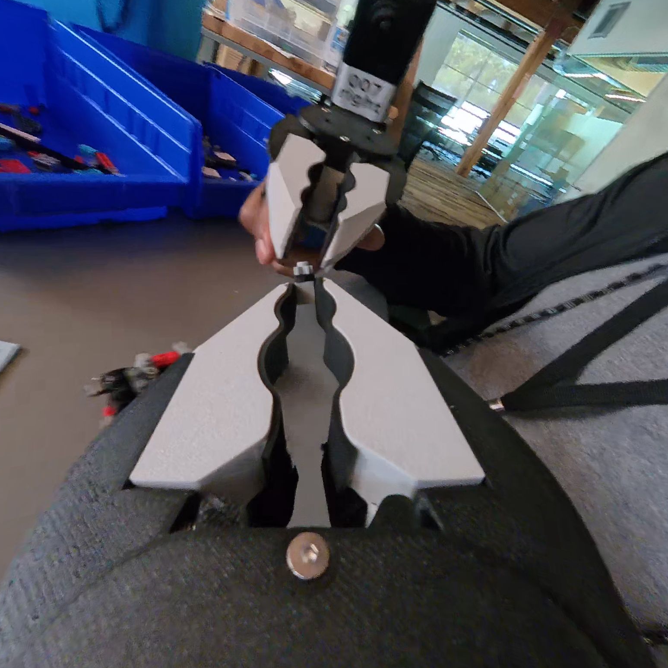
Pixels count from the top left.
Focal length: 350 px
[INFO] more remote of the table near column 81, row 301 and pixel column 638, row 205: pixel column 638, row 205
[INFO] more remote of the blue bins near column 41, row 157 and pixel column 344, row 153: the blue bins near column 41, row 157
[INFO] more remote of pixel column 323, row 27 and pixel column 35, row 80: pixel column 323, row 27
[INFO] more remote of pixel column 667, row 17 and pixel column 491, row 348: pixel column 667, row 17
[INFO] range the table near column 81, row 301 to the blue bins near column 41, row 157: 19.8 cm
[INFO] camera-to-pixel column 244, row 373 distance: 8.7 cm
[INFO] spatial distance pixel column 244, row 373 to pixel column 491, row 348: 29.0 cm
